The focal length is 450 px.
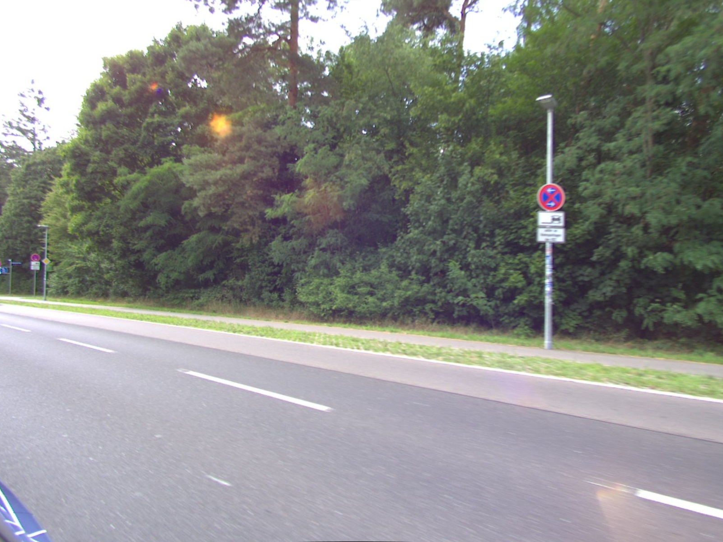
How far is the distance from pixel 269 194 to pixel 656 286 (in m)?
14.8

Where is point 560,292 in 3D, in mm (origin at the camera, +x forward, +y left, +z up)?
(12202, -5357, -578)

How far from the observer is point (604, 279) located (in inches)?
475

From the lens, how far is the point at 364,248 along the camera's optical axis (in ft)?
65.7

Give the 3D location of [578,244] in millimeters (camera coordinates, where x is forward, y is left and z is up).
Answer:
(12211, -5855, 710)

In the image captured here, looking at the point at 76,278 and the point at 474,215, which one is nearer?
the point at 474,215

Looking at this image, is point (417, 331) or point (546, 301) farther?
point (417, 331)

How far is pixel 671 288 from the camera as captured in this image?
11.8 metres

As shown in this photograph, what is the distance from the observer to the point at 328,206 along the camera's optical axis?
17.1 m

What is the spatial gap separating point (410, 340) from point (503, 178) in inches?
249

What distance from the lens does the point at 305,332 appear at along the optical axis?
12.4 meters

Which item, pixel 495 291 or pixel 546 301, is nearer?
pixel 546 301

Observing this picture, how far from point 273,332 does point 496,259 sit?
6.75 meters

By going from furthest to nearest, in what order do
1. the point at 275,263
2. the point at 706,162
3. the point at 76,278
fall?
the point at 76,278, the point at 275,263, the point at 706,162

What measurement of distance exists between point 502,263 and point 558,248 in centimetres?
162

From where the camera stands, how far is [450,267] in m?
14.9

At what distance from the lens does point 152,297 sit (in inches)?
1103

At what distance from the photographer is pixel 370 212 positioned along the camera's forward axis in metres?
19.3

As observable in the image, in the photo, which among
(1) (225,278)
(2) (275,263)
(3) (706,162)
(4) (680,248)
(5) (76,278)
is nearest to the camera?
(3) (706,162)

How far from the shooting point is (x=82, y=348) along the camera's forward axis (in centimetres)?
928

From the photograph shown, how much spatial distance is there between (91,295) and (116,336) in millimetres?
26578

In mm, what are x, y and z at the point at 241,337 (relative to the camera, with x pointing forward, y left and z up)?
(10898, 2903, -1553)

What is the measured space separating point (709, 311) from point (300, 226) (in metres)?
12.6
